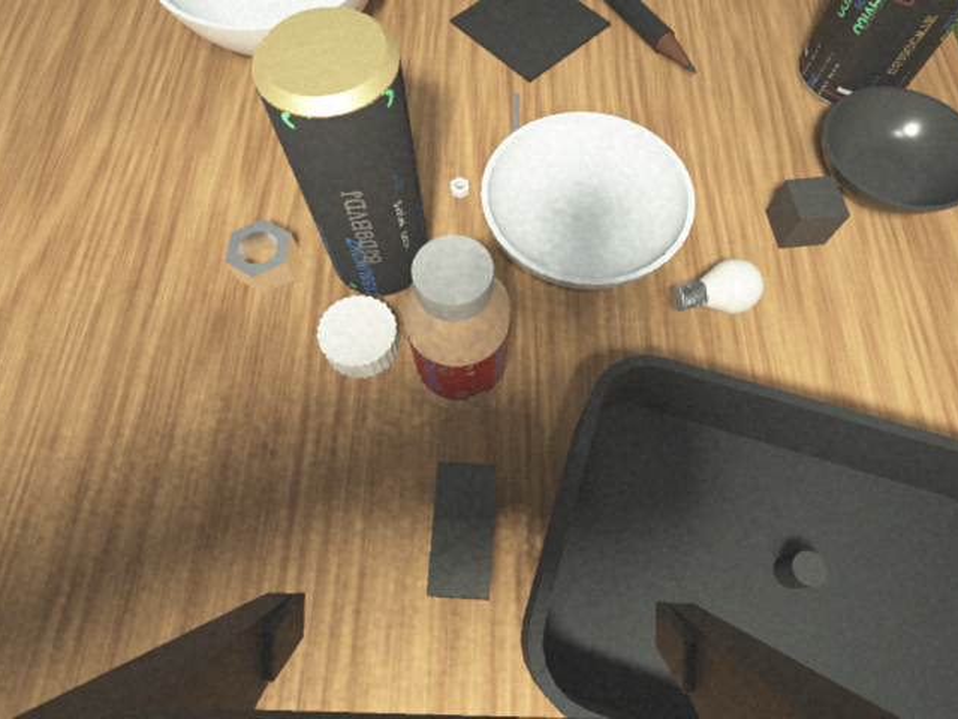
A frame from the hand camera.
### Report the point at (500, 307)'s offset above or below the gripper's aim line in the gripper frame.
Moving 0.080 meters up aligns it.

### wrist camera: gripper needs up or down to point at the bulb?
Move up in the image.

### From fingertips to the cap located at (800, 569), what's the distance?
About 0.176 meters from the cap located at (800, 569).

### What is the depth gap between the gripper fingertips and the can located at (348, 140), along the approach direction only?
0.080 meters.

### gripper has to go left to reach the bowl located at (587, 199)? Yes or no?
No

